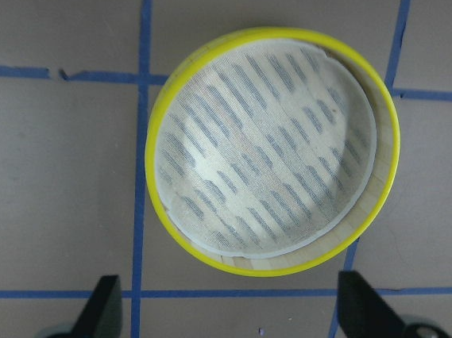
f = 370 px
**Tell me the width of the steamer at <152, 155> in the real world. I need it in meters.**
0.223m.

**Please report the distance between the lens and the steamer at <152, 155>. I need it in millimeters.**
298mm.

